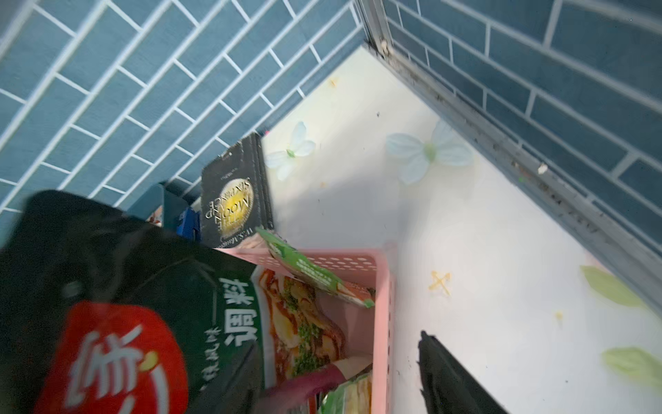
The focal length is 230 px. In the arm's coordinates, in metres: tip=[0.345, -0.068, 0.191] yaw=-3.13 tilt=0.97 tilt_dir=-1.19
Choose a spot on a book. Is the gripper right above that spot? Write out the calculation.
Book: pixel (235, 200)
Going straight down, the gripper lands at: (416, 334)
Gap right in the picture ~ -0.290 m
Gap up in the picture ~ 0.199 m
Picture right, in the arm's axes = (cos(yaw), sin(yaw)) = (cos(-3.13), sin(-3.13)) = (-1.000, -0.012)
Picture up, in the arm's axes = (-sin(yaw), cos(yaw)) = (0.012, -1.000)
Move = gap right * picture right + gap up * picture up = -0.290 * (-1.000, -0.012) + 0.199 * (0.012, -1.000) = (0.292, -0.196) m
Target = tip + move = (0.345, -0.068) + (0.292, -0.196) = (0.637, -0.264) m
Distance to move = sqrt(0.292**2 + (-0.196)**2) = 0.352 m
Lined up (within 0.02 m)? 0.352 >= 0.02, so no
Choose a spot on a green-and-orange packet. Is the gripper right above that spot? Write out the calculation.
Green-and-orange packet: pixel (318, 276)
Going straight down, the gripper lands at: (416, 334)
Gap right in the picture ~ -0.054 m
Gap up in the picture ~ 0.042 m
Picture right, in the arm's axes = (cos(yaw), sin(yaw)) = (cos(-3.13), sin(-3.13)) = (-1.000, -0.012)
Picture up, in the arm's axes = (-sin(yaw), cos(yaw)) = (0.012, -1.000)
Move = gap right * picture right + gap up * picture up = -0.054 * (-1.000, -0.012) + 0.042 * (0.012, -1.000) = (0.055, -0.041) m
Target = tip + move = (0.345, -0.068) + (0.055, -0.041) = (0.400, -0.109) m
Distance to move = sqrt(0.055**2 + (-0.041)**2) = 0.069 m
Lined up (within 0.02 m)? 0.069 >= 0.02, so no
